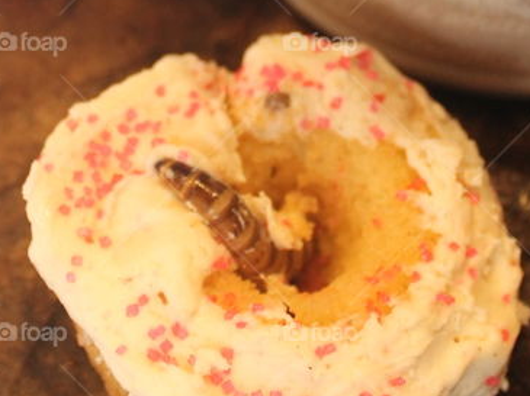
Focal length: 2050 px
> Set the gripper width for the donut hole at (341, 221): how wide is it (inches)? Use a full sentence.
Measured across, the donut hole at (341, 221) comes to 0.8 inches.
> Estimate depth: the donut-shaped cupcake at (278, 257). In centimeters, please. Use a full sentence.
From the viewpoint of this photo, the donut-shaped cupcake at (278, 257) is 22.0 centimeters away.
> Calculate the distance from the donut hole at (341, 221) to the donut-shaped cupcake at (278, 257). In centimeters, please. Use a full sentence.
The donut hole at (341, 221) and the donut-shaped cupcake at (278, 257) are 0.9 centimeters apart.
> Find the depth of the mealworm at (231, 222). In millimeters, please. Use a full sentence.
Looking through the camera, the mealworm at (231, 222) is about 215 millimeters away.
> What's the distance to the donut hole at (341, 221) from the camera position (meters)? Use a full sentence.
The estimated depth of the donut hole at (341, 221) from the camera is 0.225 meters.
